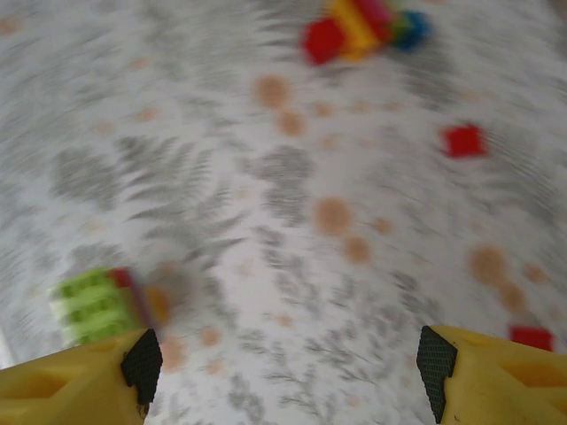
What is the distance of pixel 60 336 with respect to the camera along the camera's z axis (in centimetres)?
29.8

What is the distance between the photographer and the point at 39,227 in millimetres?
313

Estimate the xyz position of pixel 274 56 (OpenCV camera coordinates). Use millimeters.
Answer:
(-13, -170, 376)

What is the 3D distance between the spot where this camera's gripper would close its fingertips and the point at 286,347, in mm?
244

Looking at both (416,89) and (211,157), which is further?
(416,89)

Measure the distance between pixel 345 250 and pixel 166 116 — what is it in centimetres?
22.5

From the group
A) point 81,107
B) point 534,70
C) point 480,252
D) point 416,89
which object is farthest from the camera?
point 534,70

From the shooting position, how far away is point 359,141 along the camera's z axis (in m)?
0.369

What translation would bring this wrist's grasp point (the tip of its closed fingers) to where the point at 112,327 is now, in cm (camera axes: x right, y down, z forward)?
(-10.7, 3.5, 11.6)

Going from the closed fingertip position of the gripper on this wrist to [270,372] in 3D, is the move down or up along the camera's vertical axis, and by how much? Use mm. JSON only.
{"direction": "down", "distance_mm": 110}

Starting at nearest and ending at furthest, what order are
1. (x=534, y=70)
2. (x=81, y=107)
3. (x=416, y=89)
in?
1. (x=81, y=107)
2. (x=416, y=89)
3. (x=534, y=70)

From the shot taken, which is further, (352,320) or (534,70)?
(534,70)

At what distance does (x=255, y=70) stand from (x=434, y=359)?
34.9cm

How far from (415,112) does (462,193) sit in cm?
10.4

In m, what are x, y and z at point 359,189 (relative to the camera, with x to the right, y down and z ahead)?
(0.076, -0.023, 0.359)

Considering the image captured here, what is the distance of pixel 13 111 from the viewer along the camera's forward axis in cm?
33.0

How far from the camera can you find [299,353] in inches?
12.61

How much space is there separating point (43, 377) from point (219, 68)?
350 millimetres

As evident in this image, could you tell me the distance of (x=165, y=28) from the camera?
36.7 centimetres

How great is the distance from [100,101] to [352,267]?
300mm

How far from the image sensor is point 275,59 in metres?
0.376

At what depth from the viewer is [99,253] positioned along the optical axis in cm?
31.5

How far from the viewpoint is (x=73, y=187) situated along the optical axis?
323 millimetres

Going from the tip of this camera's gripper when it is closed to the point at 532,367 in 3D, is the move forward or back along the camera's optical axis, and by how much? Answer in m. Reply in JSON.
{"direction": "back", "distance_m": 0.022}

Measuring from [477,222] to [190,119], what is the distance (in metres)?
0.321

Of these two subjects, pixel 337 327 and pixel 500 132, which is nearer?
pixel 337 327

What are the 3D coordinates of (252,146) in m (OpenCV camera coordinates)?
(-0.035, -0.067, 0.353)
